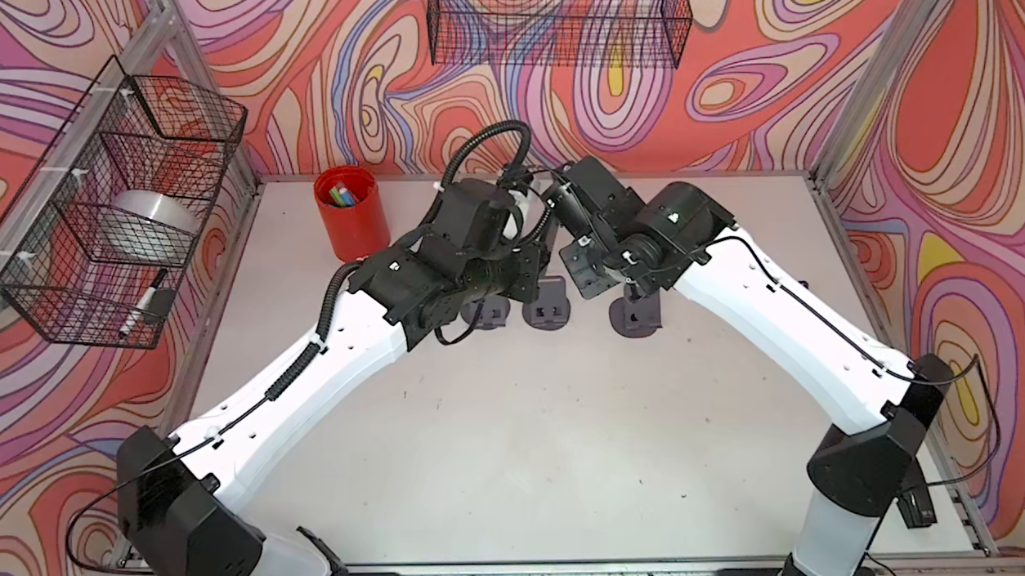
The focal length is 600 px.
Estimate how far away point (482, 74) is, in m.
1.091
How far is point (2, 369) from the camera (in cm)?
66.5
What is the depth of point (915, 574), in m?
0.788
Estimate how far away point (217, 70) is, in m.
1.058
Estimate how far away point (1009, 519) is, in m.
0.814
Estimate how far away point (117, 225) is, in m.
0.705
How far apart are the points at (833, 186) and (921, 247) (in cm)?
29.8
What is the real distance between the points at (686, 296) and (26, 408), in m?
0.750
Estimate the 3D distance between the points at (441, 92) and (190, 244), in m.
0.540
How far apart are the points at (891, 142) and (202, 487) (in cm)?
114.2
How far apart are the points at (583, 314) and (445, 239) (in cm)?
51.7
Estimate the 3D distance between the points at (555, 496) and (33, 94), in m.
0.835
